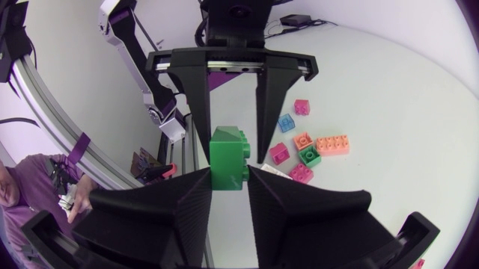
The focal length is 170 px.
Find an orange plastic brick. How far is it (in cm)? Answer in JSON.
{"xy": [333, 145], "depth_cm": 26.6}
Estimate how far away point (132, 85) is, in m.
1.83
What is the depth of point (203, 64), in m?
0.13
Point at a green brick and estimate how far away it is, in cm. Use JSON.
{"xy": [230, 149], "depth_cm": 11.0}
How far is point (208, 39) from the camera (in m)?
0.13
